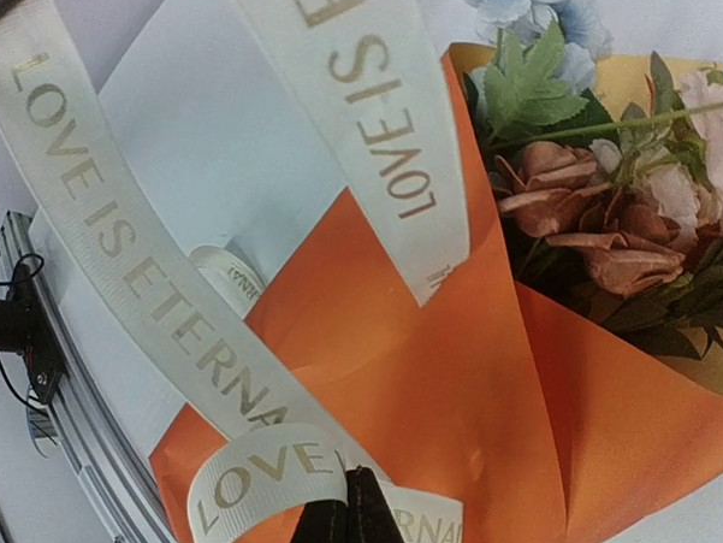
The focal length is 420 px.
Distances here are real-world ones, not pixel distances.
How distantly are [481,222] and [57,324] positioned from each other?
46.2 centimetres

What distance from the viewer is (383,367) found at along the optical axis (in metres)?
0.183

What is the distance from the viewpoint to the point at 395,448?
17.0 cm

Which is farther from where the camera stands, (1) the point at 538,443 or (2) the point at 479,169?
(2) the point at 479,169

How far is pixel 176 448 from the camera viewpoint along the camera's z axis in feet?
0.858

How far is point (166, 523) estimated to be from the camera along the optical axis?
27.8 cm

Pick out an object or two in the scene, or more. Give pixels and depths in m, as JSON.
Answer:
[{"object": "paper", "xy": [449, 384], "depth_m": 0.156}]

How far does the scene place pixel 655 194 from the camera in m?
0.149

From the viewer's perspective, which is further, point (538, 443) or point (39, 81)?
point (538, 443)

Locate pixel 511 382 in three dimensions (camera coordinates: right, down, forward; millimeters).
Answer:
(53, 39, 136)

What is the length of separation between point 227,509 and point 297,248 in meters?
0.196

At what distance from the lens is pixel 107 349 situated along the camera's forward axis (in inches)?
13.62

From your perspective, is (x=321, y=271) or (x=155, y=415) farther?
(x=155, y=415)

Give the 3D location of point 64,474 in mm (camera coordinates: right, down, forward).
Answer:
(-335, 231, 346)

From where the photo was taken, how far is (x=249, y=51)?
33.6 centimetres

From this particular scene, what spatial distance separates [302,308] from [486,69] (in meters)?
0.161

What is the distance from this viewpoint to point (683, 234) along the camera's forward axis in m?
0.151

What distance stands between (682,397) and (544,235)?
8.5 cm
